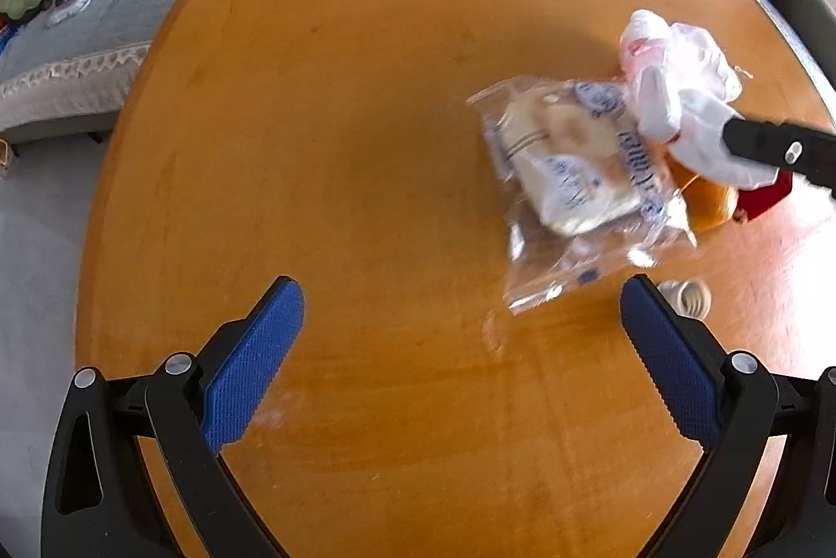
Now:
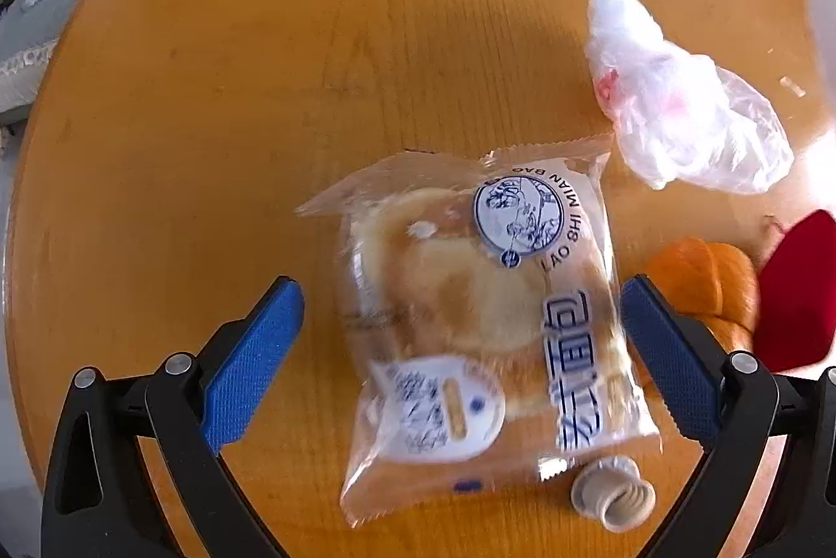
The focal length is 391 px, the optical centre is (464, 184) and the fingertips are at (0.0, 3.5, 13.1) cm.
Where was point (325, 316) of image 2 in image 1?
[469, 185]
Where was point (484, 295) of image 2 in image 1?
[588, 128]
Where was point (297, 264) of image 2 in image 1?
[445, 153]
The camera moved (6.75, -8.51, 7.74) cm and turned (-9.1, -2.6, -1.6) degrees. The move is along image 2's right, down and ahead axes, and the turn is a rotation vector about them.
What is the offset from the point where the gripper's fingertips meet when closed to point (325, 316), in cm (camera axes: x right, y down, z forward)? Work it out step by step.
Same point in image 1: (469, 185)
Lens distortion: noticeable, but triangulation still works here
With the camera's turn undone = (469, 185) rotated by (9.1, 2.6, 1.6) degrees = (488, 123)
Shift in y = 123 - 316 = -193 px
Pixels from centre = 123 - 184 = -61 px
Depth = (focal length × move down - pixels from centre × move ahead) / shift = (391 × (-8.51) - (-61) × 7.74) / (-193) = (-3327.41 - (-472.14)) / (-193) = -2855.27 / (-193) = 14.8 cm
Right of the camera ≈ -5.7 cm
Down from the camera ≈ 5.5 cm
Offset = (right, down, depth) - fingertips = (-5.7, 5.5, 14.8) - (0.0, 3.5, 13.1) = (-5.7, 2.0, 1.7) cm
Is that point where the fingertips would close? no
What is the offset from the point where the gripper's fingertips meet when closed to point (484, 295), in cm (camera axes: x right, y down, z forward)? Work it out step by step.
Same point in image 1: (588, 128)
Lens distortion: small
With the camera's turn undone = (588, 128) rotated by (9.1, 2.6, 1.6) degrees = (615, 65)
Shift in y = 65 - 295 = -230 px
Pixels from centre = 65 - 184 = -119 px
Depth = (focal length × move down - pixels from centre × move ahead) / shift = (391 × (-8.51) - (-119) × 7.74) / (-230) = (-3327.41 - (-921.06)) / (-230) = -2406.35 / (-230) = 10.5 cm
Right of the camera = (x - centre x) × depth / focal length = (484 - 464) × 10.5 / 391 = 0.5 cm
Down from the camera = (y - centre y) × depth / focal length = (295 - 184) × 10.5 / 391 = 3.0 cm
Offset = (right, down, depth) - fingertips = (0.5, 3.0, 10.5) - (0.0, 3.5, 13.1) = (0.5, -0.5, -2.6) cm
Is that point where the fingertips would close? maybe
